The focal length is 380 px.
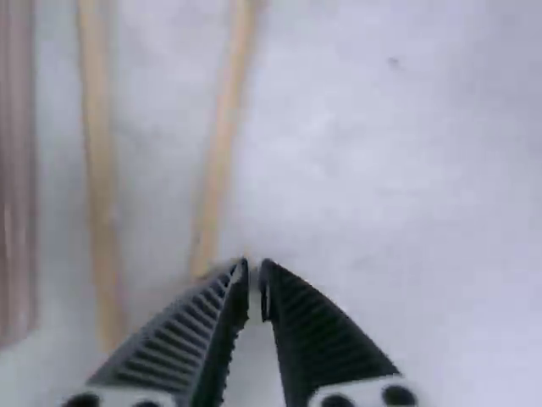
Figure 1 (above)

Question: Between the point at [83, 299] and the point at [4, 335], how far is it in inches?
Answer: 1.4 inches

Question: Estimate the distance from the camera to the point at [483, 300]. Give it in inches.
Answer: 5.5 inches

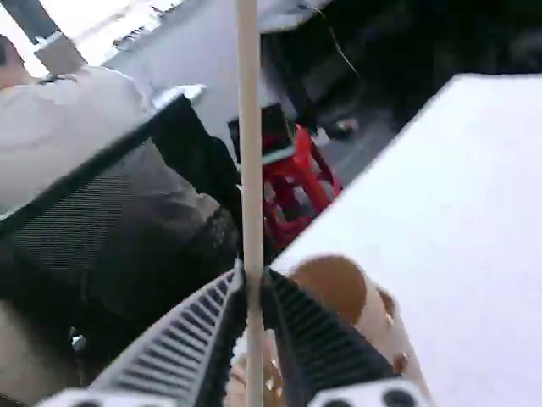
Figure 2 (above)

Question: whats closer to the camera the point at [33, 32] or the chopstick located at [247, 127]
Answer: the chopstick located at [247, 127]

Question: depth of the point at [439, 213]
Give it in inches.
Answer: 19.3 inches

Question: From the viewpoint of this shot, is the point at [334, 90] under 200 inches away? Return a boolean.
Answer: true

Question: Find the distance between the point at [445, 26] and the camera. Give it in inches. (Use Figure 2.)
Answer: 74.6 inches

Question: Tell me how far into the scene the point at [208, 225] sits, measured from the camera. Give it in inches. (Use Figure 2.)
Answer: 33.8 inches

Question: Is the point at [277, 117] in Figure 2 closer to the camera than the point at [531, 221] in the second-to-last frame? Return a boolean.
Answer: false

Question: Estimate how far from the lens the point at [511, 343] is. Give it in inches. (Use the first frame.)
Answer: 5.9 inches

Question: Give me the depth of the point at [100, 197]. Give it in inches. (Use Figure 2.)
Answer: 27.5 inches

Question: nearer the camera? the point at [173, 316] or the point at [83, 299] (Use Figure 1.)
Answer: the point at [173, 316]

